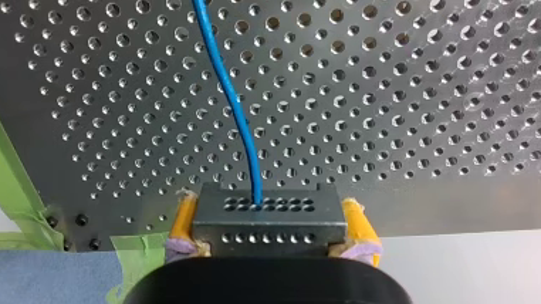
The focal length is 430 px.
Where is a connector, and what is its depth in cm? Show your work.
Pixel: (267, 225)
Edges: (193, 219), (344, 219)
Apparent size = 344 - 193 = 151 px
Real size ≈ 4.1 cm
Depth = focal length · real size / apparent size = 430 · 4.1 / 151 = 11.7 cm
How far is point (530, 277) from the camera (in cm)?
40.3
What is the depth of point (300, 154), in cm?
32.7
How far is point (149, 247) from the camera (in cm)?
39.9
